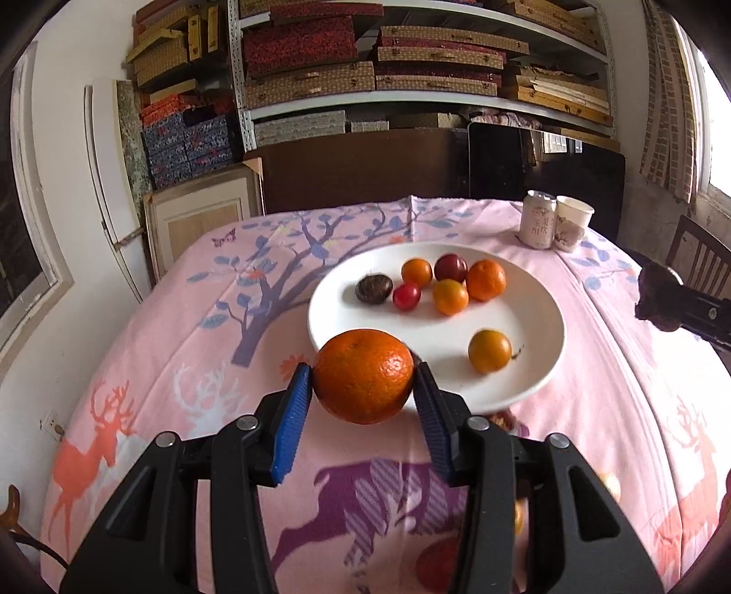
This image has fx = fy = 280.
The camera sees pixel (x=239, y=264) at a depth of 433 mm.
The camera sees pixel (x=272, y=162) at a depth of 1029 mm.
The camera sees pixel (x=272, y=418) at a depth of 81 mm.
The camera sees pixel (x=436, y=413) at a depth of 85 mm.
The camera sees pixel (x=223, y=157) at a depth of 1063 mm.
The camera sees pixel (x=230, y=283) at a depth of 383 mm.
